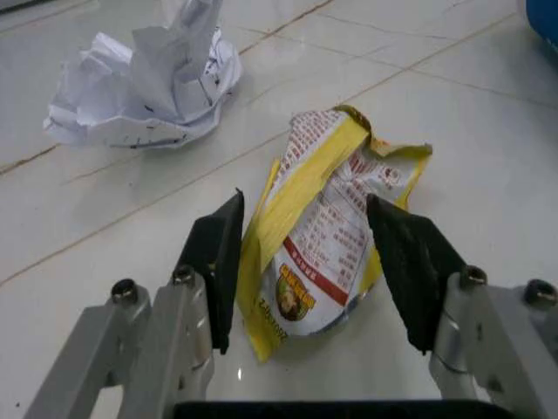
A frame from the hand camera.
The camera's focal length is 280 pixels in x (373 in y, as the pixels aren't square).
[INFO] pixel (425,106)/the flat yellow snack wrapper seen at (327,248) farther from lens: pixel (425,106)
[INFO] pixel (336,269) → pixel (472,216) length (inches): 2.9
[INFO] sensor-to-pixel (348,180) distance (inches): 5.4
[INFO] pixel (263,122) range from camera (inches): 7.8
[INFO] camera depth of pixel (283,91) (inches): 8.3
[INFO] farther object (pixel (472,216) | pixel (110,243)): pixel (110,243)
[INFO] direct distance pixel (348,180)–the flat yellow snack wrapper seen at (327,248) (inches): 1.2
